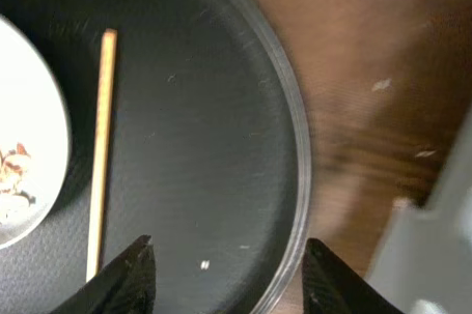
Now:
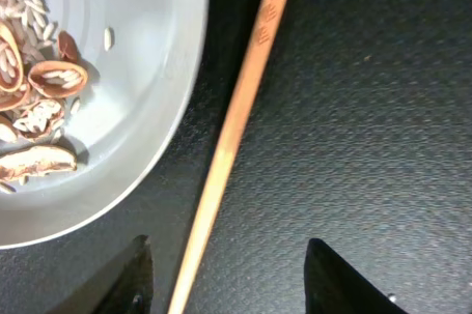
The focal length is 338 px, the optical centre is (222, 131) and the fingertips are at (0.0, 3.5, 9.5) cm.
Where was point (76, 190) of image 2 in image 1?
[28, 217]
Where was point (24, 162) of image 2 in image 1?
[5, 206]
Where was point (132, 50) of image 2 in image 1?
[47, 146]
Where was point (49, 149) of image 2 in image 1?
[17, 197]
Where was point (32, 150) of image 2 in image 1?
[8, 199]
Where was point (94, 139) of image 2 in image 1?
[35, 189]
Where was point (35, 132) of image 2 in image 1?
[8, 189]
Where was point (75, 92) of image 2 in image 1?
[25, 168]
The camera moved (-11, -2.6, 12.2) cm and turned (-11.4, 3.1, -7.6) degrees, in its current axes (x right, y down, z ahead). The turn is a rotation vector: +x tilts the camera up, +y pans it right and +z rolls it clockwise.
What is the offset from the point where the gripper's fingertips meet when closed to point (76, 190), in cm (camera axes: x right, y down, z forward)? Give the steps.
In image 1: (28, 217)
Lens distortion: small
With the camera's turn undone = (28, 217) rotated by (11.4, -3.1, 7.6) degrees = (2, 122)
Parallax in x = 2 - 76 = -74 px
Pixels from centre = 2 - 222 = -220 px
Depth = (focal length · move right - pixels from centre · move ahead) / parallax = (338 · (-11) - (-220) · 12.2) / (-74) = (-3718 - (-2684)) / (-74) = -1034 / (-74) = 14.0 cm
Right of the camera = (x - centre x) · depth / focal length = (76 - 222) · 14.0 / 338 = -6.0 cm
Down from the camera = (y - centre y) · depth / focal length = (190 - 131) · 14.0 / 338 = 2.4 cm
Offset = (right, down, depth) - fingertips = (-6.0, 2.4, 14.0) - (0.0, 3.5, 9.5) = (-6.0, -1.1, 4.5) cm
Is that point where the fingertips would close? no
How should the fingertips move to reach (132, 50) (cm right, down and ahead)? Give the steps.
In image 1: (47, 146)
Lens distortion: small
With the camera's turn undone = (47, 146) rotated by (11.4, -3.1, 7.6) degrees = (24, 52)
Parallax in x = 24 - 132 = -108 px
Pixels from centre = 24 - 222 = -198 px
Depth = (focal length · move right - pixels from centre · move ahead) / parallax = (338 · (-11) - (-198) · 12.2) / (-108) = (-3718 - (-2415.6)) / (-108) = -1302.4 / (-108) = 12.1 cm
Right of the camera = (x - centre x) · depth / focal length = (132 - 222) · 12.1 / 338 = -3.2 cm
Down from the camera = (y - centre y) · depth / focal length = (50 - 131) · 12.1 / 338 = -2.9 cm
Offset = (right, down, depth) - fingertips = (-3.2, -2.9, 12.1) - (0.0, 3.5, 9.5) = (-3.2, -6.4, 2.6) cm
Is that point where the fingertips would close? no
